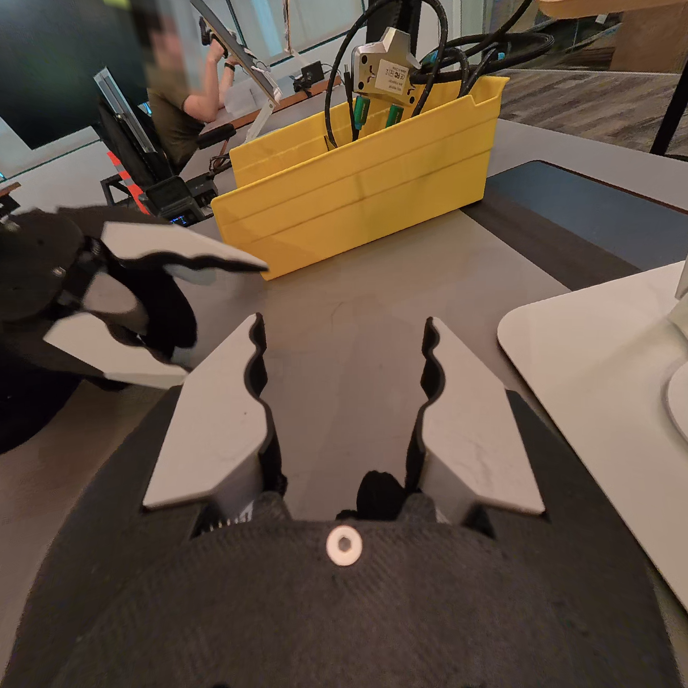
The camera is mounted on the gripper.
Input: distance from pixel (79, 111) to the yellow bin at (357, 197)?
A) 1.462 meters B) 0.895 meters C) 2.387 meters D) 3.899 meters
Output: D
Input: distance from pixel (33, 417) to the grey table at (372, 298)?
A) 0.341 meters B) 0.579 meters
Output: A
Input: distance from the silver switch at (385, 69) to pixel (394, 387)?
A) 0.721 meters B) 0.206 meters C) 0.386 meters
Output: C
